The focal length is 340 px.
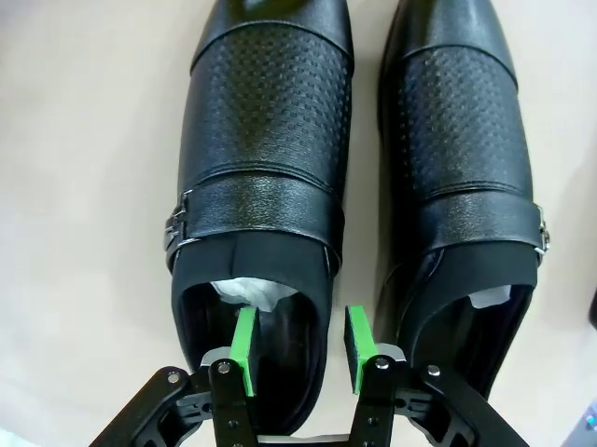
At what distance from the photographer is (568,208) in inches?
8.13

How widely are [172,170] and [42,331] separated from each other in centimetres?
21.5

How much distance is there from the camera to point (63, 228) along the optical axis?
0.698 feet

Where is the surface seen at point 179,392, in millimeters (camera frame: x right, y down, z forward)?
(-37, 50, 91)

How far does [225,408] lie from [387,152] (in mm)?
142

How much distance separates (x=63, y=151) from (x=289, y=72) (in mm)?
175

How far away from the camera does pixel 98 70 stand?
0.179 meters

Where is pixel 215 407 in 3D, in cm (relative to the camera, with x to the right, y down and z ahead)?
(-2.4, 5.0, 8.4)

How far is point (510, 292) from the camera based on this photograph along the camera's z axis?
148 mm

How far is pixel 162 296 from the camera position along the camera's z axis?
9.01 inches

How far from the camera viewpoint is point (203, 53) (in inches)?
5.53

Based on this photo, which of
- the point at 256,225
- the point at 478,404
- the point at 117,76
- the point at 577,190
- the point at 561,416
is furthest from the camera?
the point at 561,416

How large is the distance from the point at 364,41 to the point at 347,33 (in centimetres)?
3.3

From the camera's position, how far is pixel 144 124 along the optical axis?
0.191 m

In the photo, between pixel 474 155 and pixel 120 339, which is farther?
pixel 120 339

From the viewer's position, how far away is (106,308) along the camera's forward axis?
0.233 meters

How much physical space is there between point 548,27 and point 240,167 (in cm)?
24.2

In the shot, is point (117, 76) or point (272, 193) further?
point (117, 76)

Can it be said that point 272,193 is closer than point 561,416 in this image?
Yes

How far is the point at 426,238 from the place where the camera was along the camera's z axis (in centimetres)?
13.0

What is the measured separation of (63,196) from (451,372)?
256 millimetres

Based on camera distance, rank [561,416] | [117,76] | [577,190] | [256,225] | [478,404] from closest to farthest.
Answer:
1. [478,404]
2. [256,225]
3. [117,76]
4. [577,190]
5. [561,416]

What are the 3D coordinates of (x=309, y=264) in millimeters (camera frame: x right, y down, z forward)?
(4, 12, 117)
